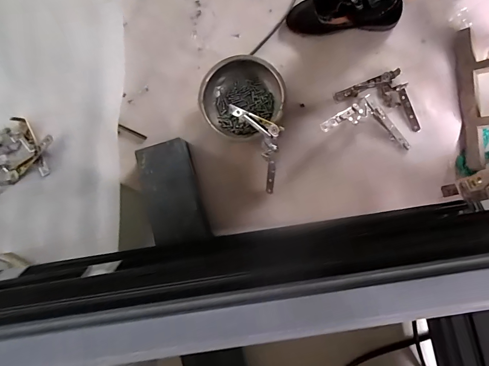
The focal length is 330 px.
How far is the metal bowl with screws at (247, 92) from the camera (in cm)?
71.4
